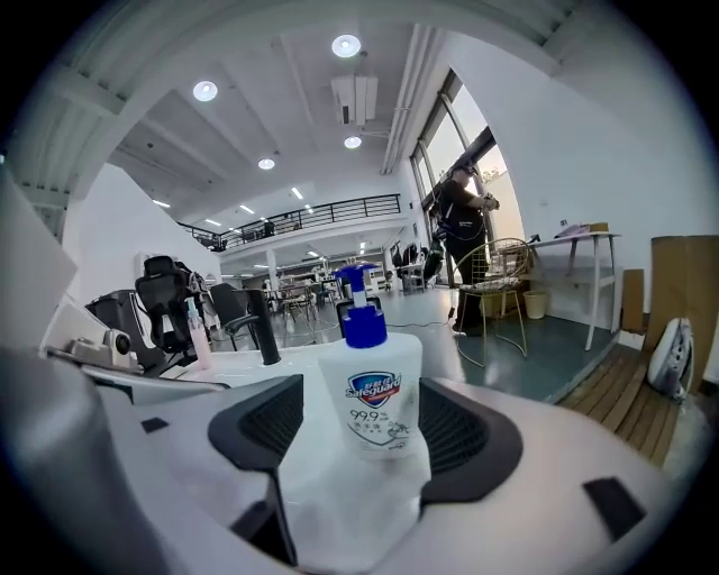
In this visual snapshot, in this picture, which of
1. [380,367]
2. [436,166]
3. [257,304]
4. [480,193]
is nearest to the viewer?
[380,367]

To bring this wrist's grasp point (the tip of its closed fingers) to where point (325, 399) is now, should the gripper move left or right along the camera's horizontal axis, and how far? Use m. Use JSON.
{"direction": "left", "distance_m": 0.043}

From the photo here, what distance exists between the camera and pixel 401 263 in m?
4.976

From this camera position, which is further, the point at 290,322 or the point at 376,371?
the point at 290,322

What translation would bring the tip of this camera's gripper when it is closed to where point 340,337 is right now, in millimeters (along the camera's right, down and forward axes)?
(-193, 424, 1728)

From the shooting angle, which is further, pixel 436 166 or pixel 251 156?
pixel 251 156

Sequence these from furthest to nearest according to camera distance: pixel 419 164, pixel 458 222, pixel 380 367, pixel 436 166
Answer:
pixel 419 164 > pixel 436 166 > pixel 458 222 > pixel 380 367

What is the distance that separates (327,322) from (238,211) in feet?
22.946

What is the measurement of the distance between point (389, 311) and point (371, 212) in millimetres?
4447

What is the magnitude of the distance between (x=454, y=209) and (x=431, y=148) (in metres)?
3.749

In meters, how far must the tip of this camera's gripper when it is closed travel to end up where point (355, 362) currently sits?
0.012

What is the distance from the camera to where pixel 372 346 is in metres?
0.108

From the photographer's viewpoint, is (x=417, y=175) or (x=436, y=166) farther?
(x=417, y=175)

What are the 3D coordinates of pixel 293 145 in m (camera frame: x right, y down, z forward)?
(-2.166, -4.953, 4.349)

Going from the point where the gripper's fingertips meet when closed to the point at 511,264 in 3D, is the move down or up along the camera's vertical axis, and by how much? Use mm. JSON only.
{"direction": "up", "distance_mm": 378}

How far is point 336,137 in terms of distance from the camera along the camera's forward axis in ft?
13.897

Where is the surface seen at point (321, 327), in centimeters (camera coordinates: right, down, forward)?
(-53.7, 47.8, 239.4)

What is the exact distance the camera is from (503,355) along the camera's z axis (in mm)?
891

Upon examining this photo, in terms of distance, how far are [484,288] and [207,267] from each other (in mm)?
5858

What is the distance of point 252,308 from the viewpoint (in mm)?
342

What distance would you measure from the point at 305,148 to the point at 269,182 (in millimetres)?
1886

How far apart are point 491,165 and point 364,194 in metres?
4.789

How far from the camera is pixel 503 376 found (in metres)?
0.714

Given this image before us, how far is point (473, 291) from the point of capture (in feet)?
2.940

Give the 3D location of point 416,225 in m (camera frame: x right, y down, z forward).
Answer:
(1.722, -2.088, 4.753)

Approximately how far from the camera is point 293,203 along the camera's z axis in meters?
6.194

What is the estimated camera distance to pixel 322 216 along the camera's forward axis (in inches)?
232.18
